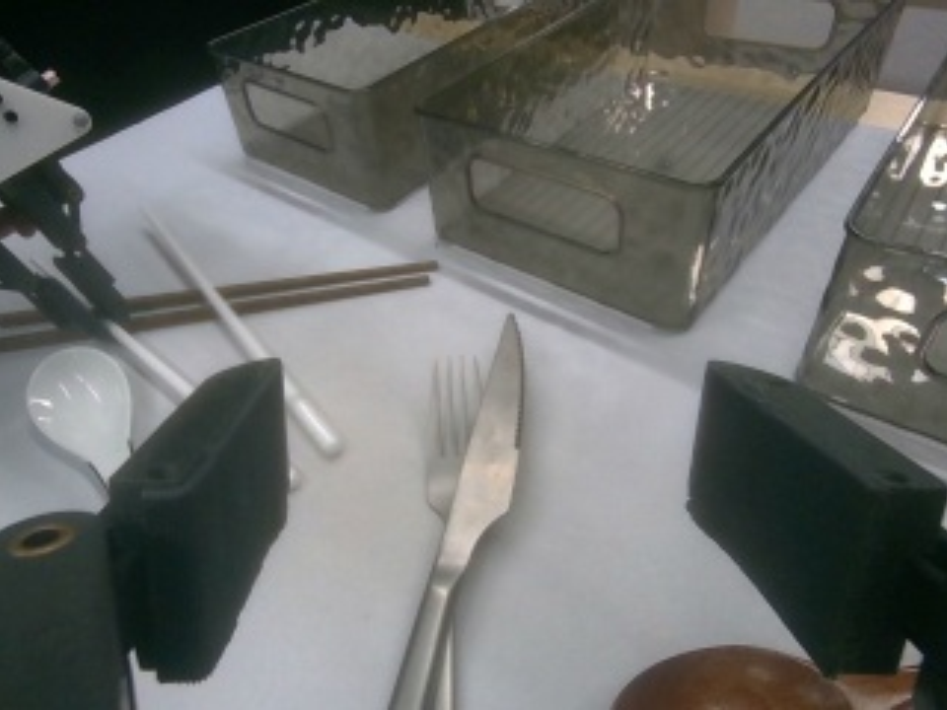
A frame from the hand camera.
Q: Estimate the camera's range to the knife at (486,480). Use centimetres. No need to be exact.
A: 23 cm or so.
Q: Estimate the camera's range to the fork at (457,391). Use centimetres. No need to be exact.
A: 28 cm or so.
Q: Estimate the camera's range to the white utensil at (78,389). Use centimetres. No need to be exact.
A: 29 cm or so.
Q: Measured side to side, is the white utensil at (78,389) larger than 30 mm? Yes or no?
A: Yes
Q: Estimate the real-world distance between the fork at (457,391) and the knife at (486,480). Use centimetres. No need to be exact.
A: Best guess: 6 cm.
